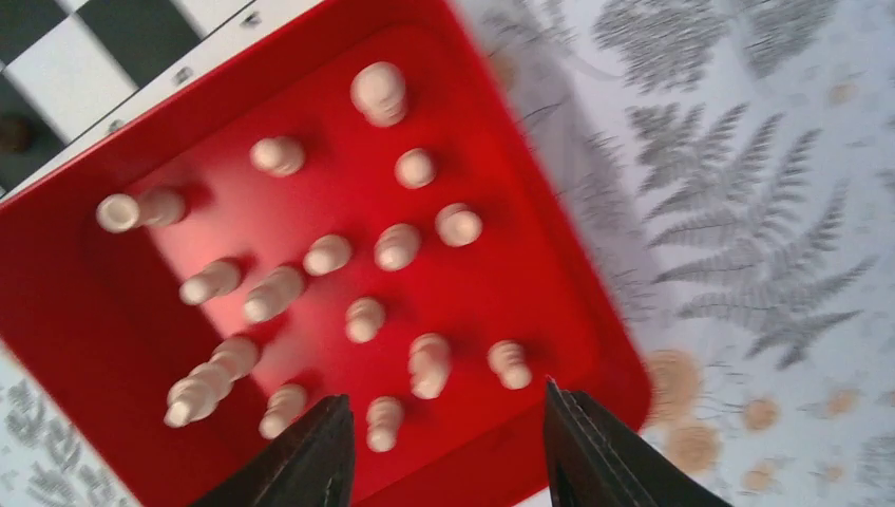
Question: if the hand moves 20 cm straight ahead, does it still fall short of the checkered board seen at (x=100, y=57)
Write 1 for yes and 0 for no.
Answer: 0

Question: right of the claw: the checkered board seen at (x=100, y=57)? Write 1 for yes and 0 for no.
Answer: 0

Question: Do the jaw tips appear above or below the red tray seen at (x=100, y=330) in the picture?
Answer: below

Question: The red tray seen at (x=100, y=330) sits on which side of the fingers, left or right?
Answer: left

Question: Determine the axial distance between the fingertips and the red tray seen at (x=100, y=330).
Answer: 0.083 m

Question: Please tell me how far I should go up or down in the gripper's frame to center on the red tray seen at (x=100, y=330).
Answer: down 0.038 m

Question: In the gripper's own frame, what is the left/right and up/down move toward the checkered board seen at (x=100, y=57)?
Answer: left 0.150 m; up 0.067 m

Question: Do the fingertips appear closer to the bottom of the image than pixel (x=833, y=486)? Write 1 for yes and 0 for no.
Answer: 0

